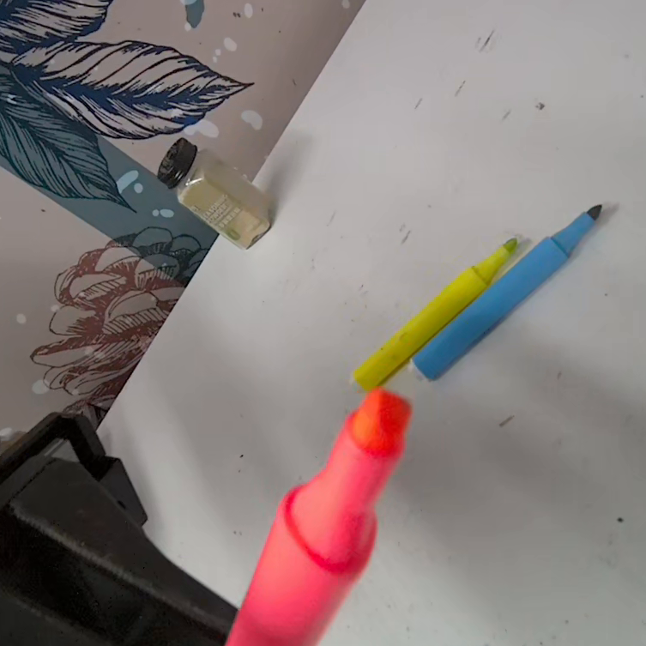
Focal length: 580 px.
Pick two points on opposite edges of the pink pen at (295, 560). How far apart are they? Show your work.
Physical span: about 1.5 cm
Edges: (264, 548), (353, 584)
Apparent span = sqrt((353 - 264)^2 + (584 - 548)^2) = 96 px
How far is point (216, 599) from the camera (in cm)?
14.0
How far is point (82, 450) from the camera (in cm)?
19.6
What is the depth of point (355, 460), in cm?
7.0
